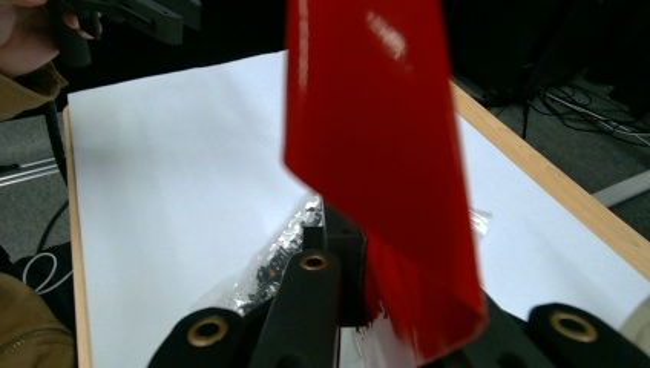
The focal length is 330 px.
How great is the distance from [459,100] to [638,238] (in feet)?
0.951

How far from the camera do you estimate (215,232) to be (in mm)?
350

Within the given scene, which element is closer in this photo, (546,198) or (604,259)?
(604,259)

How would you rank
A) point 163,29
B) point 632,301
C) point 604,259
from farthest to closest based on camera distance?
point 604,259 > point 632,301 > point 163,29

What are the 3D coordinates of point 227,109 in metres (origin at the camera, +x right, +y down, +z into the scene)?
(-0.138, -0.105, 0.473)

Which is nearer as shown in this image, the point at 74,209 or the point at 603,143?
the point at 74,209

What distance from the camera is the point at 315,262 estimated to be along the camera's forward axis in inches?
2.98

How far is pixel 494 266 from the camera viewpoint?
0.345 meters

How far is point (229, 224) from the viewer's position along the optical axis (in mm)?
357

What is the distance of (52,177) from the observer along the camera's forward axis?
1.213m

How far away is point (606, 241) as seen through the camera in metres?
0.378

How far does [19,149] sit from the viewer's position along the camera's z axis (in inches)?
50.39

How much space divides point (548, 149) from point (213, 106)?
1522 millimetres

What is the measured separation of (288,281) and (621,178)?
71.25 inches

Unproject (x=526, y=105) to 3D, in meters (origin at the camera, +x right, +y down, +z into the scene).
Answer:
(1.016, -0.397, 1.666)

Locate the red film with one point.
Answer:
[384,177]

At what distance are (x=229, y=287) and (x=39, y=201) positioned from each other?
4.023 feet

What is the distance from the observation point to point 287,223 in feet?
1.182
